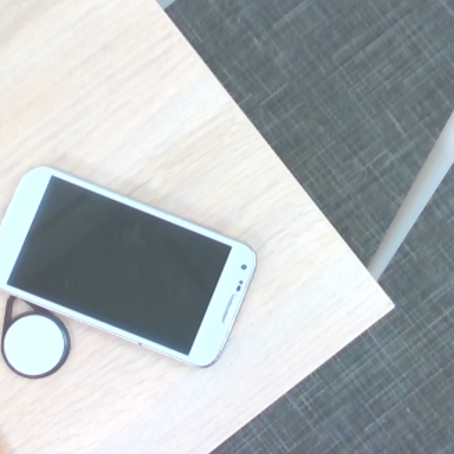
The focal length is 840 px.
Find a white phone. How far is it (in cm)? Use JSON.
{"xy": [120, 263], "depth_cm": 42.2}
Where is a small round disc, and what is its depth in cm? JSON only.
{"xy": [32, 346], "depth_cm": 42.7}
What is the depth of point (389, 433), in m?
1.212
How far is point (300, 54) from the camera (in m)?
1.240
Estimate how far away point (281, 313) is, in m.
0.430
